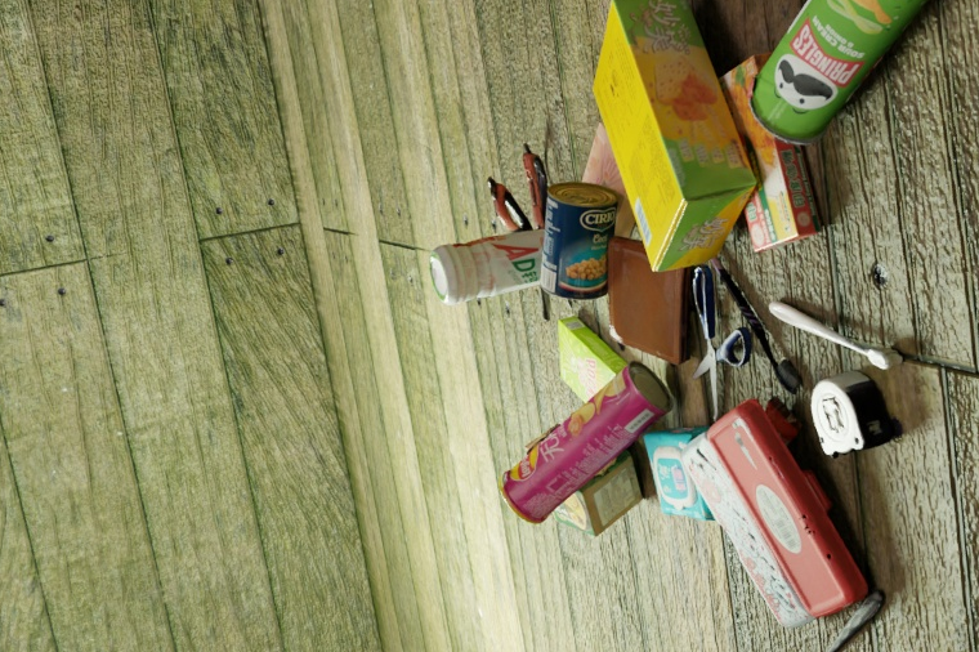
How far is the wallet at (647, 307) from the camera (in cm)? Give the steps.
Edge pixels: (641, 241), (641, 351)
Physical size across the line of sight: about 11.5 cm
Size in pixels = 351 - 241 = 110 px
Focal length: about 1180 px
Depth = focal length * physical size / size in pixels = 1180 * 11.5 / 110 = 123.4 cm
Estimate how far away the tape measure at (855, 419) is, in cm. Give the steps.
Edge pixels: (822, 448), (899, 423)
Physical size across the line of sight: about 6.7 cm
Size in pixels = sqrt((899 - 822)^2 + (448 - 423)^2) = 81 px
Depth = focal length * physical size / size in pixels = 1180 * 6.7 / 81 = 97.6 cm
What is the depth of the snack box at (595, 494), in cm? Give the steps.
Edge pixels: (555, 521), (632, 457)
Physical size across the line of sight: about 12.0 cm
Size in pixels = sqrt((632 - 555)^2 + (521 - 457)^2) = 100 px
Depth = focal length * physical size / size in pixels = 1180 * 12.0 / 100 = 141.6 cm
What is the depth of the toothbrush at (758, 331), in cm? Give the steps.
Edge pixels: (712, 263), (799, 391)
Physical size across the line of sight: about 14.4 cm
Size in pixels = sqrt((799 - 712)^2 + (391 - 263)^2) = 155 px
Depth = focal length * physical size / size in pixels = 1180 * 14.4 / 155 = 109.6 cm
